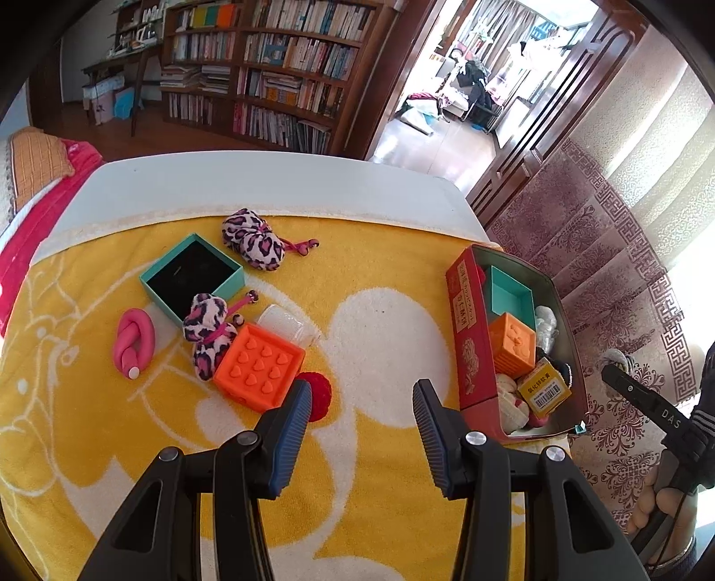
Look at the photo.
* **camera range to the spot at [455, 233]:** 405 mm.
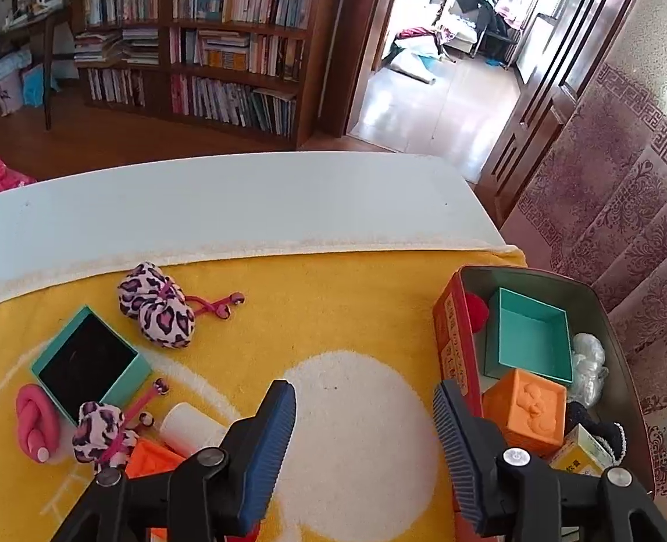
* **camera range to the spot at [519, 29]:** 3073 mm.
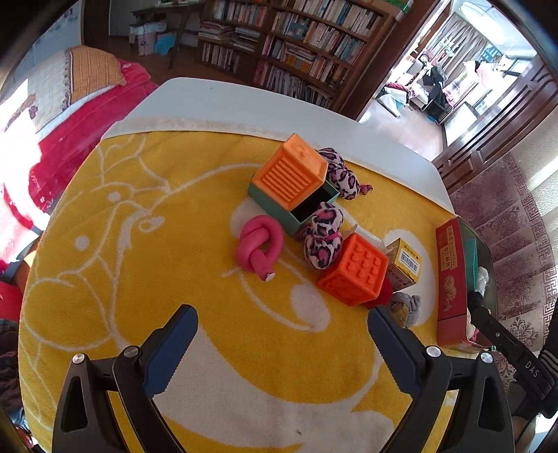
* **camera range to the spot at [345, 319]:** 227 mm.
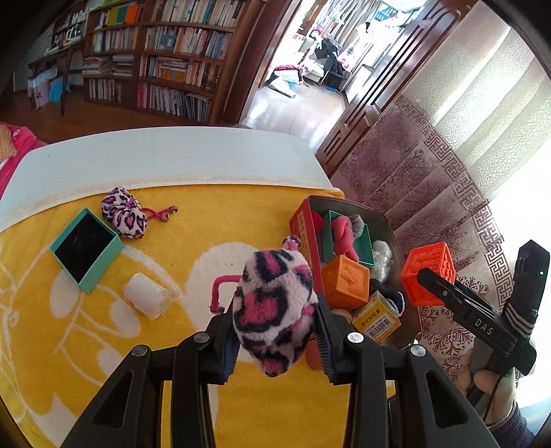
* **camera range to the spot at [384, 189]:** 550 mm.
